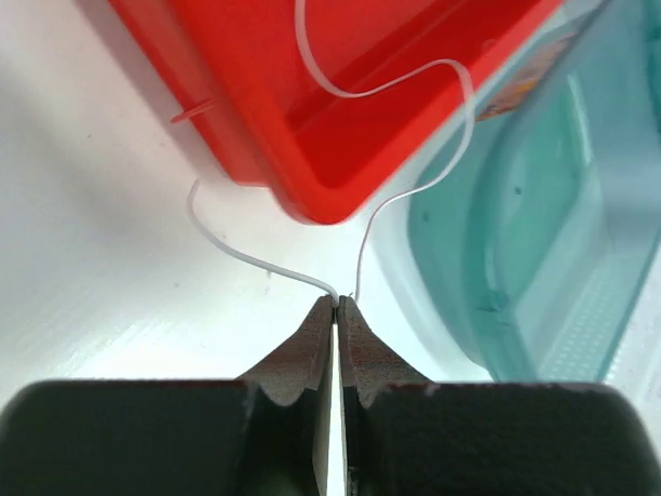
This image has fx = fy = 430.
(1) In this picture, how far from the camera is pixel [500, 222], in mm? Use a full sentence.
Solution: In this image, the depth of pixel [500, 222] is roughly 228 millimetres.
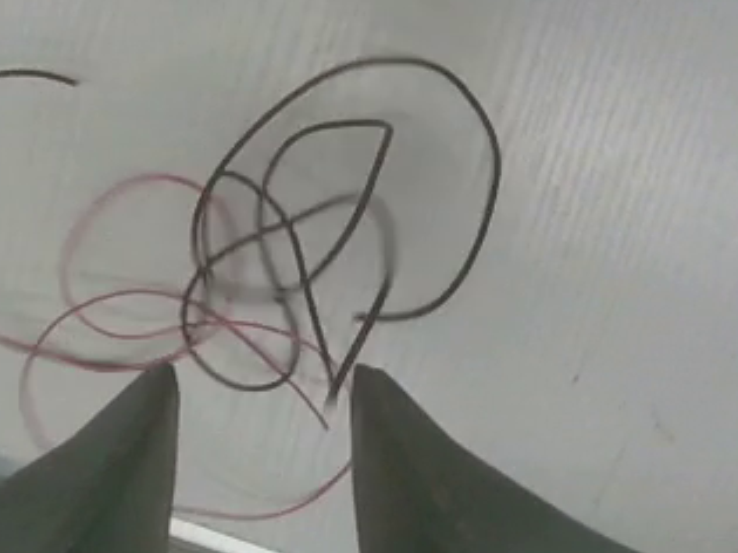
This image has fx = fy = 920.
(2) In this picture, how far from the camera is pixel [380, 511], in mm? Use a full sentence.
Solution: In this image, the depth of pixel [380, 511] is roughly 114 millimetres.
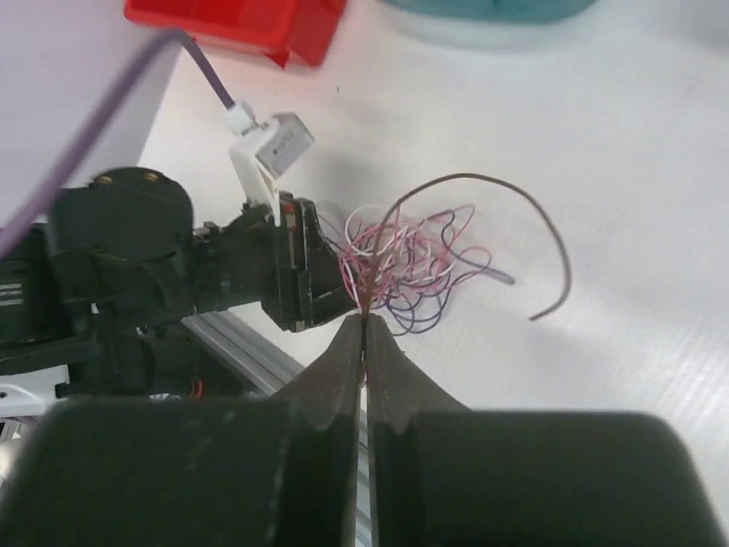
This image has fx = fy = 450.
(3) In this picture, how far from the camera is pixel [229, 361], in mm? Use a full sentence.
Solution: In this image, the depth of pixel [229, 361] is roughly 481 millimetres.
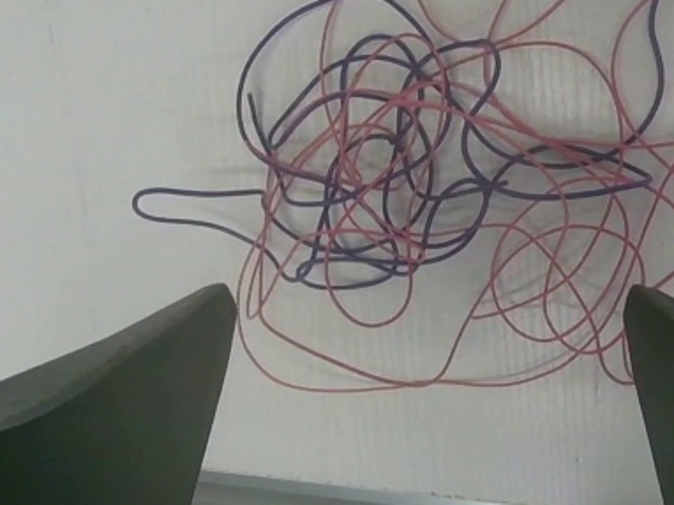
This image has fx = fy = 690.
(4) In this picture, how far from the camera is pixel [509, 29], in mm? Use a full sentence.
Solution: In this image, the depth of pixel [509, 29] is roughly 235 millimetres.
